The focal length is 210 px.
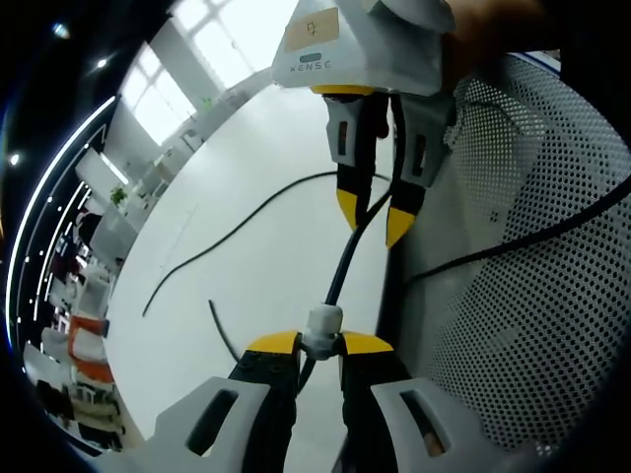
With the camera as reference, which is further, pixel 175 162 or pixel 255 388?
pixel 175 162

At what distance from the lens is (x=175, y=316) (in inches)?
13.78

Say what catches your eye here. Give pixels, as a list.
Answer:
- cable gland (321,325)

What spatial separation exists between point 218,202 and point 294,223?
0.29 m

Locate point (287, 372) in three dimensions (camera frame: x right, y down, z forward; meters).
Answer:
(-0.012, 0.053, 0.068)

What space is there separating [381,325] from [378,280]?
0.06 meters

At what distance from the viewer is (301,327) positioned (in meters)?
0.25

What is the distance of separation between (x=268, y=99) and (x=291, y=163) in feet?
3.17

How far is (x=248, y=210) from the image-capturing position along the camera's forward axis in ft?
1.42

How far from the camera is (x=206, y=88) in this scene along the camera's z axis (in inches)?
75.64

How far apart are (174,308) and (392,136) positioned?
611 millimetres

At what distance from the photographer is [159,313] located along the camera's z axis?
1.248 ft

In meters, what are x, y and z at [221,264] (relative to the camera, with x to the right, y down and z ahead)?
(-0.189, 0.053, 0.374)

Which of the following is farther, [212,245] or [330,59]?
[212,245]

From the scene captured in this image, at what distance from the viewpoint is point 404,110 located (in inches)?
3.68

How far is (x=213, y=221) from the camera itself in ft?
1.57

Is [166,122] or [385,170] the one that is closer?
[385,170]

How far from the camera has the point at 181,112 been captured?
2.35 metres
